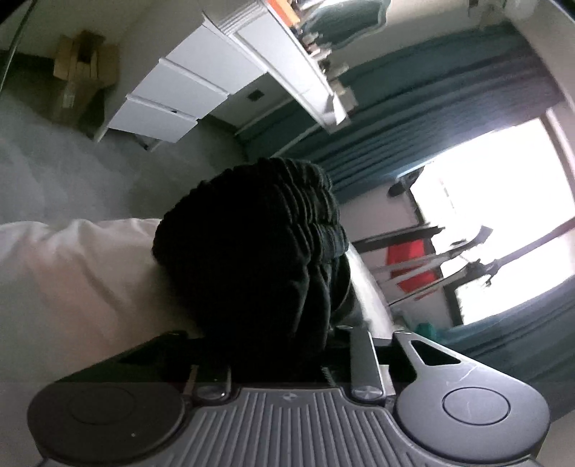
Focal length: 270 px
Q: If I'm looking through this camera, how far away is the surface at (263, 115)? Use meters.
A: 1.676
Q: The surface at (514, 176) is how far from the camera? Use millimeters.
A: 1351
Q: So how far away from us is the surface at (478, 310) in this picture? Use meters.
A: 1.548
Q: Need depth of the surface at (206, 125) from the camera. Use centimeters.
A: 149.4
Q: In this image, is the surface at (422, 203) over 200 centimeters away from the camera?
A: no
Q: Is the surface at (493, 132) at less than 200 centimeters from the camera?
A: yes
